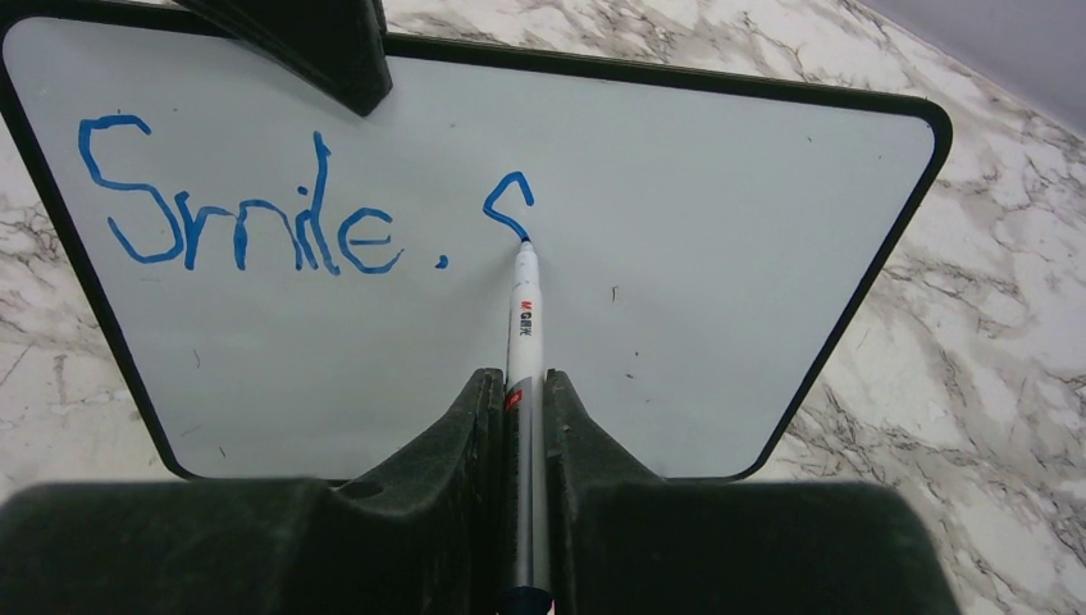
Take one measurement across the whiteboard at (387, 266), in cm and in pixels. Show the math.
Physical size ~ 29.6 cm
Opposite edges: (57, 228), (846, 319)
Apparent size = sqrt((846 - 57)**2 + (319 - 228)**2) = 794 px
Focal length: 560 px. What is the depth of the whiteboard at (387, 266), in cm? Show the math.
Depth = focal length * physical size / apparent size = 560 * 29.6 / 794 = 20.9 cm
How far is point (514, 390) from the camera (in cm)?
12.5
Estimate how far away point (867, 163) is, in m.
0.194
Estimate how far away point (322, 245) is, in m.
0.192
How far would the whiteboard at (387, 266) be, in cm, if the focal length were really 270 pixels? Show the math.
Depth = focal length * physical size / apparent size = 270 * 29.6 / 794 = 10.1 cm
